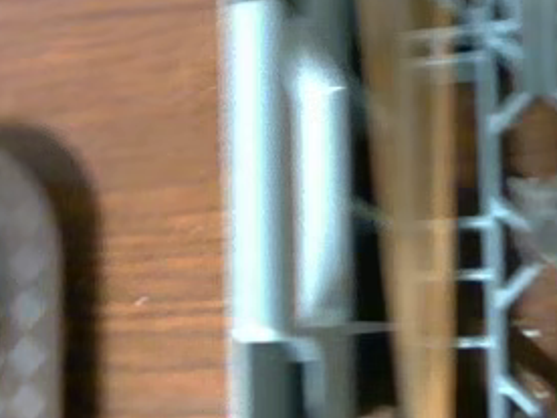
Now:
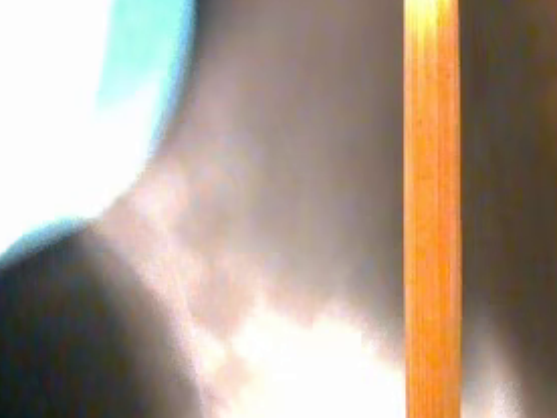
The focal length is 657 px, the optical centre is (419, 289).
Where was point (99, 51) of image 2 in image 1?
out of view
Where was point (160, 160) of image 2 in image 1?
out of view
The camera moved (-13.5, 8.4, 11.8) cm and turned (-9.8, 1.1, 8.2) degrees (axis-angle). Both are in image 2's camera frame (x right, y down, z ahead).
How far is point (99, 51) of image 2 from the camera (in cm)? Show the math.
In image 1: out of view, so can't triangulate
Depth ≈ 9.1 cm
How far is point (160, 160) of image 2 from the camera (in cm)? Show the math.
In image 1: out of view, so can't triangulate
Depth ≈ 13.9 cm
